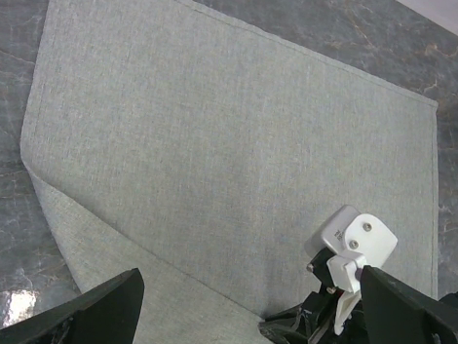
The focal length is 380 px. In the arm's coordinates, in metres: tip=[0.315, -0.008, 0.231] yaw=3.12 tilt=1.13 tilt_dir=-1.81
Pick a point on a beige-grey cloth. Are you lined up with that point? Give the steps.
Beige-grey cloth: pixel (192, 140)
Going straight down, the gripper lands at: (152, 296)
Offset right in the picture ~ 0.031 m
Offset up in the picture ~ 0.155 m
Picture right, in the arm's axes = (cos(yaw), sin(yaw)) = (cos(3.12), sin(3.12)) = (-1.000, 0.022)
Picture up, in the arm's axes = (-sin(yaw), cos(yaw)) = (-0.022, -1.000)
Move = offset right * picture right + offset up * picture up = 0.031 * (-1.000, 0.022) + 0.155 * (-0.022, -1.000) = (-0.034, -0.154) m
Target = tip + move = (0.315, -0.008) + (-0.034, -0.154) = (0.281, -0.162) m
Distance to move = sqrt((-0.034)**2 + (-0.154)**2) = 0.158 m
Lined up (within 0.02 m)? 0.158 >= 0.02, so no
